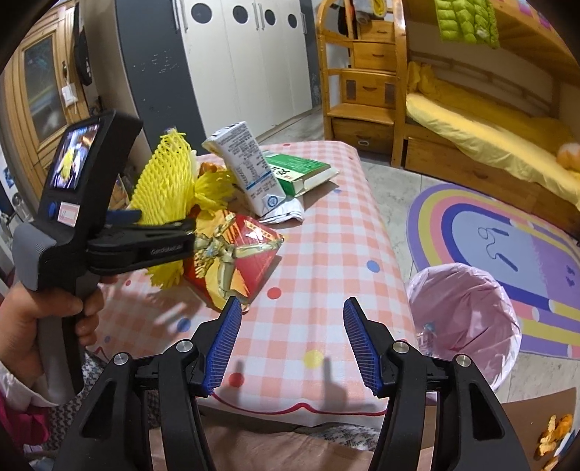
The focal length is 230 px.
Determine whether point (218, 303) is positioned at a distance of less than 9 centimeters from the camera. no
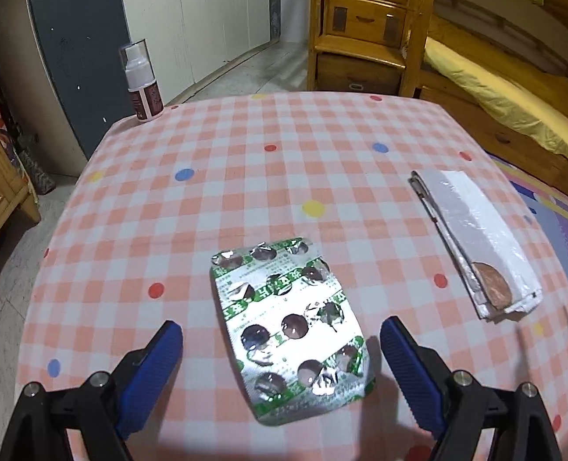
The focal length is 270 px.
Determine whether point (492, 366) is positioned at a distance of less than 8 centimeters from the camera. no
